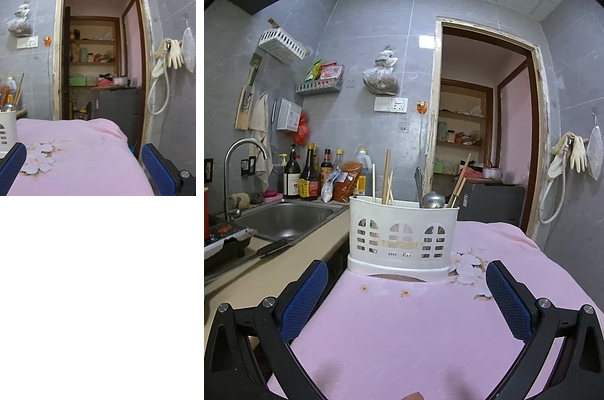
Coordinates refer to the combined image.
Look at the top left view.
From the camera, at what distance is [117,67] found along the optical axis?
87.05 inches

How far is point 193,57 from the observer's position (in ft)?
2.03

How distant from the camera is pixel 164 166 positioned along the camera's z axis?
3.05 inches

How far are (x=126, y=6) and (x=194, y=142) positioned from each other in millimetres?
1978

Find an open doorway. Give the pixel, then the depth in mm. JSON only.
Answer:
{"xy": [99, 65], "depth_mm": 2287}

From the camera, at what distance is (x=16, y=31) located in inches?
30.92

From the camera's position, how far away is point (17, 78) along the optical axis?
898 mm

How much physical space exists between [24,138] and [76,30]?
6.997ft

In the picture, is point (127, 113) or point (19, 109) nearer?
point (19, 109)

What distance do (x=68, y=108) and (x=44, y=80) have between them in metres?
0.97

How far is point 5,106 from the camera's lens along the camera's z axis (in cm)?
33.2

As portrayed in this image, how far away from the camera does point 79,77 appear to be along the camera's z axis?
224.1 centimetres

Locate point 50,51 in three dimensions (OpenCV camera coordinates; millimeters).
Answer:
(-331, -341, 917)

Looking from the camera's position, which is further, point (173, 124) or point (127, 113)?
point (127, 113)

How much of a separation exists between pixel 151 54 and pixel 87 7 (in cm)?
169.8

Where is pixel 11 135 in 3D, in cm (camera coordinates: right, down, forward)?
(-21.7, 9.4, 29.1)

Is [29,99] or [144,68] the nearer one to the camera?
[29,99]

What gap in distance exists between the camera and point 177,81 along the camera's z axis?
846mm
